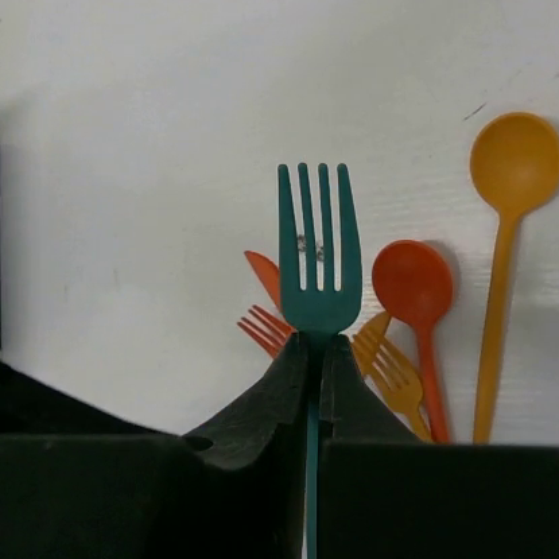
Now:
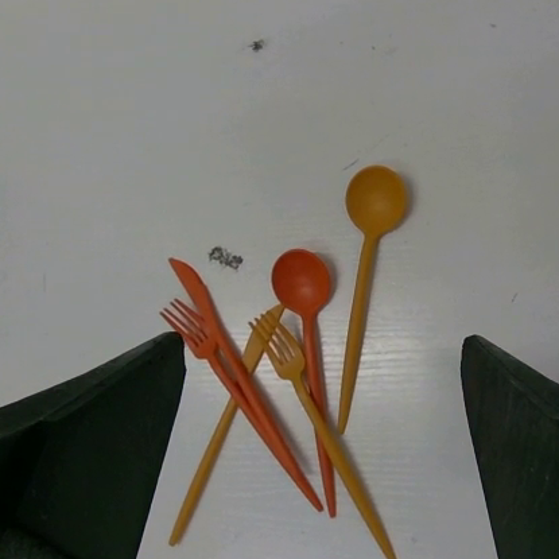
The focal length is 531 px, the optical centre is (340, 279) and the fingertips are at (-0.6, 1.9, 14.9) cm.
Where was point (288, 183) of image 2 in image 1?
[388, 145]
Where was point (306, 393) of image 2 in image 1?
[426, 431]
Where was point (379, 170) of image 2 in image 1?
[519, 120]
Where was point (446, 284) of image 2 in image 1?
out of view
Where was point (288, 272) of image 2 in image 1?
[395, 272]
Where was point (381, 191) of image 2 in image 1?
[523, 153]
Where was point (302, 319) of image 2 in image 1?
[415, 333]
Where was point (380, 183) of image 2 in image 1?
[521, 141]
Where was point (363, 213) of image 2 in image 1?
[496, 185]
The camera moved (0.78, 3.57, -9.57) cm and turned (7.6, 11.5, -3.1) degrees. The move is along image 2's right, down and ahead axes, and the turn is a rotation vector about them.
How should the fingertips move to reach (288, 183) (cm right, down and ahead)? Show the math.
Match in image 1: (388, 145)
Lens distortion: small
With the camera's turn undone = (388, 145) rotated by (-7.6, -11.5, 3.1) degrees = (286, 218)
Parallax in y = 218 - 183 = 35 px
Pixels from centre = 218 - 279 = -61 px
Depth = (focal length · move down - pixels from centre · move ahead) / parallax = (531 · 3.57 - (-61) · (-9.57)) / 35 = (1895.67 - 583.77) / 35 = 1311.9 / 35 = 37.5 cm
Right of the camera = (x - centre x) · depth / focal length = (288 - 340) · 37.5 / 531 = -3.7 cm
Down from the camera = (y - centre y) · depth / focal length = (183 - 279) · 37.5 / 531 = -6.8 cm
From the fingertips = (right, down, depth) - fingertips = (-3.7, -6.8, 37.5) - (-0.6, 1.9, 14.9) = (-3.1, -8.7, 22.6) cm
Would closing now pinch that exact spot? no
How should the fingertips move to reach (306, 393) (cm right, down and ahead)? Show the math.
Match in image 1: (426, 431)
Lens distortion: small
With the camera's turn undone = (426, 431) rotated by (-7.6, -11.5, 3.1) degrees = (310, 510)
Parallax in y = 510 - 393 = 117 px
Pixels from centre = 510 - 279 = 231 px
Depth = (focal length · move down - pixels from centre · move ahead) / parallax = (531 · 3.57 - 231 · (-9.57)) / 117 = (1895.67 - (-2210.67)) / 117 = 4106.34 / 117 = 35.1 cm
Right of the camera = (x - centre x) · depth / focal length = (306 - 340) · 35.1 / 531 = -2.2 cm
Down from the camera = (y - centre y) · depth / focal length = (393 - 279) · 35.1 / 531 = 7.5 cm
From the fingertips = (right, down, depth) - fingertips = (-2.2, 7.5, 35.1) - (-0.6, 1.9, 14.9) = (-1.6, 5.6, 20.2) cm
Would closing now pinch that exact spot? no
